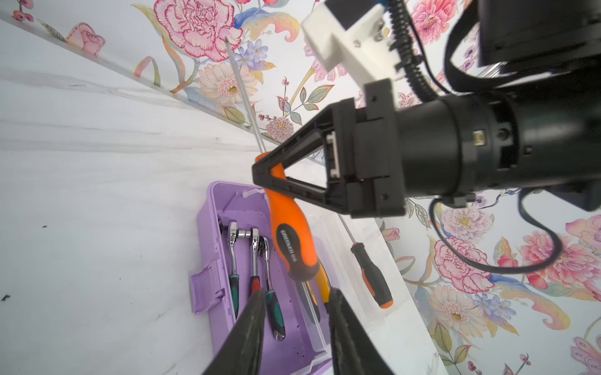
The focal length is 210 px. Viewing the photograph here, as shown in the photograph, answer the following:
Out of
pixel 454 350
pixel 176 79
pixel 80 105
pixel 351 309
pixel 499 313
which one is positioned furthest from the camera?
pixel 454 350

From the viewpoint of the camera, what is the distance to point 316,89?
0.60m

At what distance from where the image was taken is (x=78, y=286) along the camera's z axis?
222mm

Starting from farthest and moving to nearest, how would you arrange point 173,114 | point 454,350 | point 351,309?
point 454,350, point 173,114, point 351,309

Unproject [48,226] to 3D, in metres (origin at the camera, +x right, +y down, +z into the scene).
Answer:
(-0.278, 0.046, 0.234)

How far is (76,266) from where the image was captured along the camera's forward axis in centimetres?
23.1

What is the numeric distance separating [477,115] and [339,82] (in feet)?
1.77

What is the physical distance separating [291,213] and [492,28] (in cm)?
15.5

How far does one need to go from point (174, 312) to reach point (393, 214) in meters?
0.29

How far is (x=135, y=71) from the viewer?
18.50 inches

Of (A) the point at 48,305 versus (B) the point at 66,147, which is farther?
(B) the point at 66,147

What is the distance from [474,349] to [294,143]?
30.42 inches

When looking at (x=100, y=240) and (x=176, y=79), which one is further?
(x=176, y=79)

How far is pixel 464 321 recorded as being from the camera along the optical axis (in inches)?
23.34

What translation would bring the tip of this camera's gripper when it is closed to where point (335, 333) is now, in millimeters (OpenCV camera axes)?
(15, 4, -13)

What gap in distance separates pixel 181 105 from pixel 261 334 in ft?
1.72

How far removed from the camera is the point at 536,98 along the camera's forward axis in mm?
105

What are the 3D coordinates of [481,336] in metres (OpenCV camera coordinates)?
(0.491, 0.384, 0.559)

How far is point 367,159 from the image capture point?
0.352 feet

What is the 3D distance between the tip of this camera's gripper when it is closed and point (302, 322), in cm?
30.2

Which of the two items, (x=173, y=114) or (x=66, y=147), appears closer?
(x=66, y=147)

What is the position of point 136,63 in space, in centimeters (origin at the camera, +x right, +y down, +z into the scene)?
(-35.3, -24.4, 46.0)

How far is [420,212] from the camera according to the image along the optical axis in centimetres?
75.2

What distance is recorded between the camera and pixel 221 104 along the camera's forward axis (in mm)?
569

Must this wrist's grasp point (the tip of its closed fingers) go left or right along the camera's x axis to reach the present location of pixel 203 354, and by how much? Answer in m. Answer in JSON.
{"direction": "left", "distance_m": 0.114}

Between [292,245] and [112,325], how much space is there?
0.22m

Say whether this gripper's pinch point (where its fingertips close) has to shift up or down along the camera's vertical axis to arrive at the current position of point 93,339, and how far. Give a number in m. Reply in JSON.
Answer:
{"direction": "down", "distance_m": 0.095}
